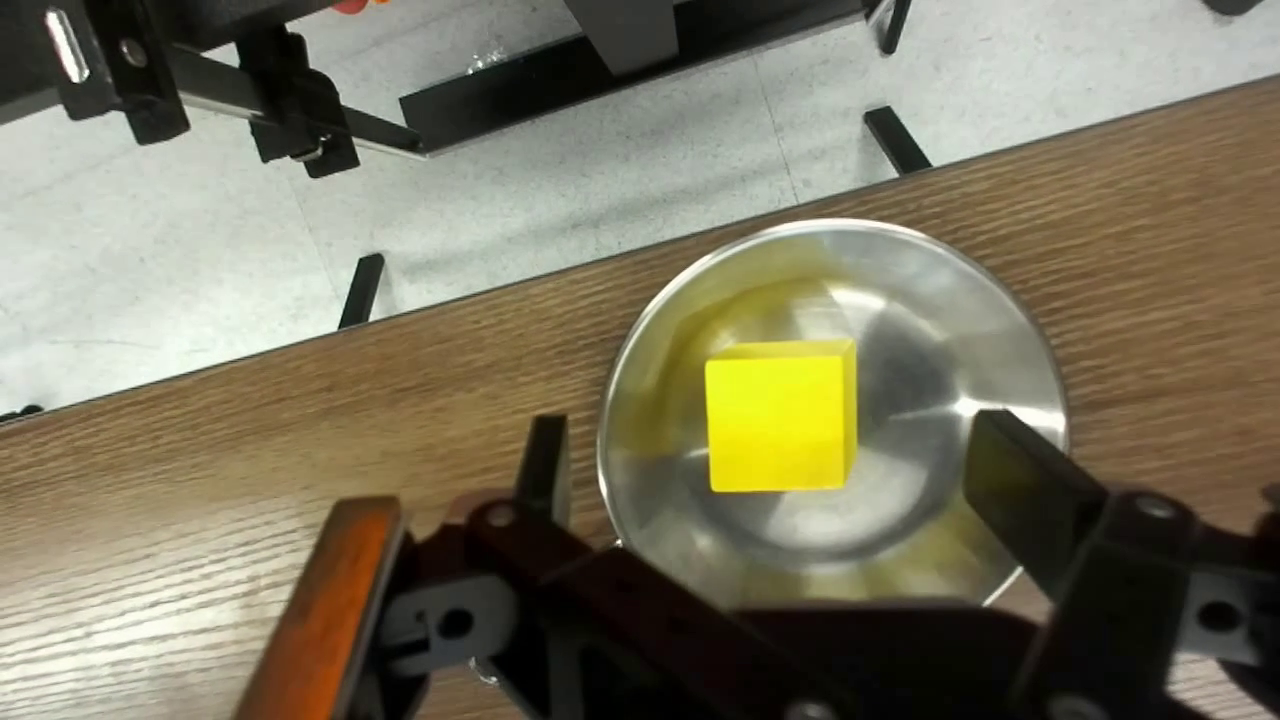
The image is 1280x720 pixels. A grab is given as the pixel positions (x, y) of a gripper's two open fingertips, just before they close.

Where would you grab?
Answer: [[675, 408], [869, 405]]

